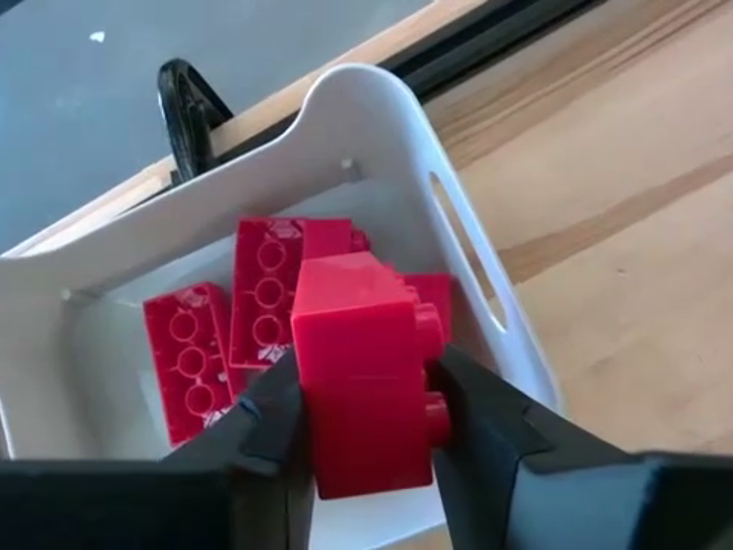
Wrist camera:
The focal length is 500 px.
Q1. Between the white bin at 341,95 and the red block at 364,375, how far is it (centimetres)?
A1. 12.1 cm.

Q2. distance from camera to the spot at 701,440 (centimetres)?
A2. 20.4 cm.

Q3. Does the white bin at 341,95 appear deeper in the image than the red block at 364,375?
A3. Yes.

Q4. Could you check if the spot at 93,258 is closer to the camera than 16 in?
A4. Yes.

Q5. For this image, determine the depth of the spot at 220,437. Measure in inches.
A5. 2.4 in.

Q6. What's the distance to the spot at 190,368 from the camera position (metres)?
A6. 0.209 m.

